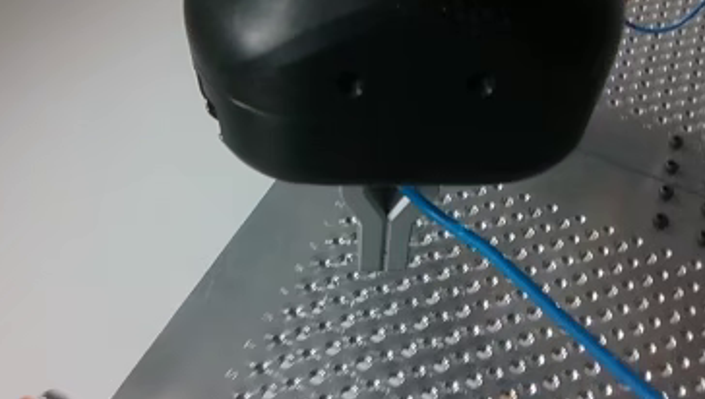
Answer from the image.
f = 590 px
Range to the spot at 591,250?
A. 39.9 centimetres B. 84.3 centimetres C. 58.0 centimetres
A.
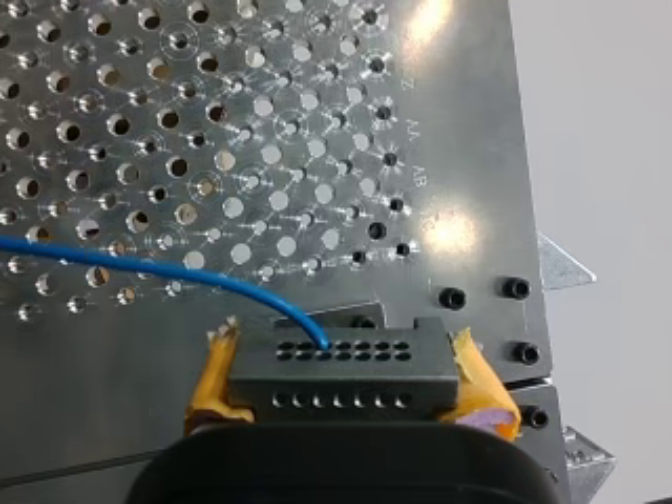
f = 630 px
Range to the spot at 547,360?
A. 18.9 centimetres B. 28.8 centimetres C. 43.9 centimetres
B.
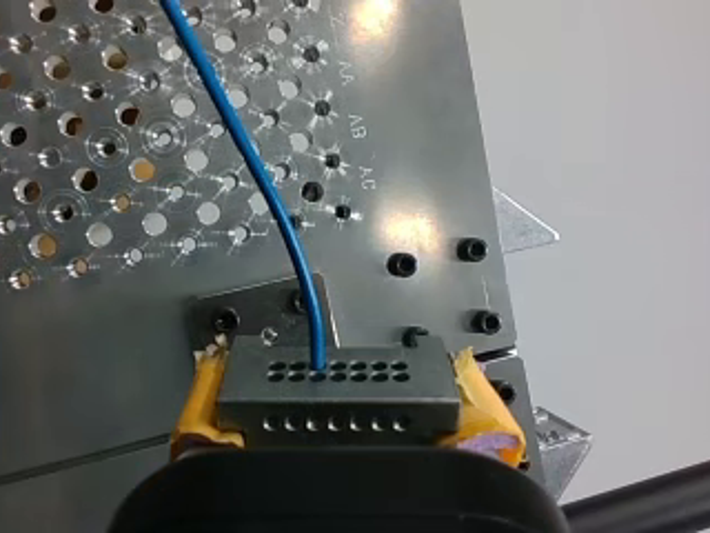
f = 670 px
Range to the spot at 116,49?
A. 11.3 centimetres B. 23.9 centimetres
B.
